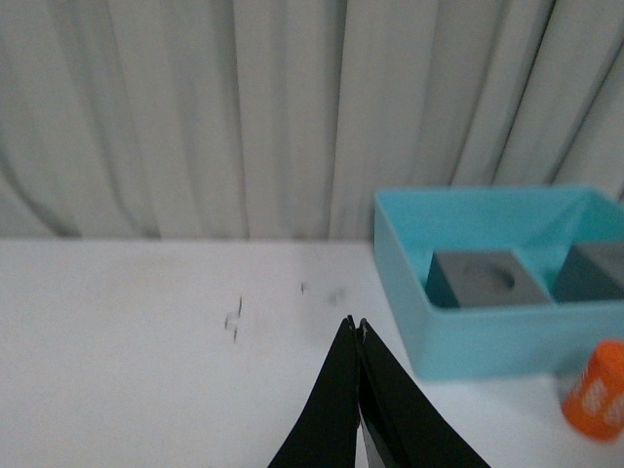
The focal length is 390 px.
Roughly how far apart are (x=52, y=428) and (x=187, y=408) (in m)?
0.119

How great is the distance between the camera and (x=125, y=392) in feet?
1.241

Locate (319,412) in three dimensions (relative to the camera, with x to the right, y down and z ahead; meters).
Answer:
(0.001, 0.030, 0.067)

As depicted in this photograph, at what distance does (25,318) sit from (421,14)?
0.570 meters

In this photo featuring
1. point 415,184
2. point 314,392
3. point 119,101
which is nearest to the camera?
point 314,392

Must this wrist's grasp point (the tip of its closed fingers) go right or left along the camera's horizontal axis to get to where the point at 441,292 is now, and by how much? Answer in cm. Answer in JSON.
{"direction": "right", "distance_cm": 12.8}

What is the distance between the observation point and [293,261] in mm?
556

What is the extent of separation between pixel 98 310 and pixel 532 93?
589mm

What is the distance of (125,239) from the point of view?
0.599m

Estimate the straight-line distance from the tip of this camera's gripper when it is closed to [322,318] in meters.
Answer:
0.371

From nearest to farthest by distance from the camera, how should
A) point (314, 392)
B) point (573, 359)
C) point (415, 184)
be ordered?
point (314, 392), point (573, 359), point (415, 184)

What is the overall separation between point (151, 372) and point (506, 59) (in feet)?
1.713

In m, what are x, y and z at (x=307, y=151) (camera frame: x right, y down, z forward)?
(-0.005, -0.115, 0.510)

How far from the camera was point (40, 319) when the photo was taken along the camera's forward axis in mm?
458

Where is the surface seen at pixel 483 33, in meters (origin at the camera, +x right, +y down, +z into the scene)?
(0.196, -0.236, 0.441)

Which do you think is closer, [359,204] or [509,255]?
[509,255]

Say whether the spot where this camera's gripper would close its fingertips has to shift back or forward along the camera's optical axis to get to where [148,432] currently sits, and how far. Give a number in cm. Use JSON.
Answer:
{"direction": "forward", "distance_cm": 24.3}

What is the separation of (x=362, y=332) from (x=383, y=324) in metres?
0.383

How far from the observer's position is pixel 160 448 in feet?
1.090

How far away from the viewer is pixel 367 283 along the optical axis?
519mm

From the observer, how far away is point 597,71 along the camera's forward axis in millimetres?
455

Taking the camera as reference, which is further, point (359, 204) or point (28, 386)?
point (359, 204)

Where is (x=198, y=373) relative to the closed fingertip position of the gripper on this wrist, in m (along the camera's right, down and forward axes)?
(-0.125, 0.116, 0.295)

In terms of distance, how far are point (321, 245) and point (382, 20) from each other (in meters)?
0.308

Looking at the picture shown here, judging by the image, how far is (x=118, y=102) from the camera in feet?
1.547

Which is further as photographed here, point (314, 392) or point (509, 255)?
point (509, 255)

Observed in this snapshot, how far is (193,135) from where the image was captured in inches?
19.53
